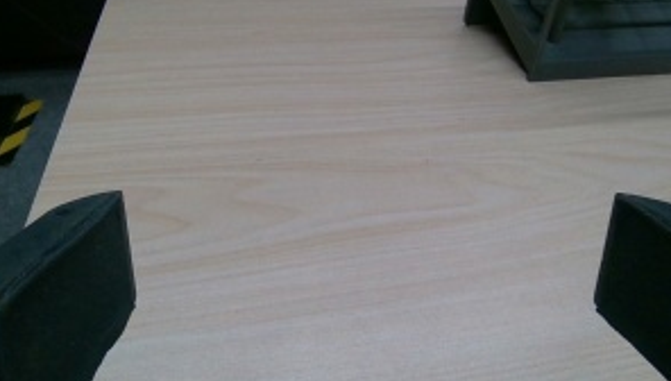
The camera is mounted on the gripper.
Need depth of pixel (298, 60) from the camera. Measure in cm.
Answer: 30 cm
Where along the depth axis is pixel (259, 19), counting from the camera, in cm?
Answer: 35 cm
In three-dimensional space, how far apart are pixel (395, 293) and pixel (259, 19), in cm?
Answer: 26 cm
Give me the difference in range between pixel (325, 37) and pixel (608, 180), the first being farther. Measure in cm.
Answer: 11 cm
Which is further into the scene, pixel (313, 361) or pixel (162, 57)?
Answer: Pixel (162, 57)
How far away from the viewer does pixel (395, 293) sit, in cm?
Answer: 17 cm
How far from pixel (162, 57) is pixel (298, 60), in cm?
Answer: 8 cm
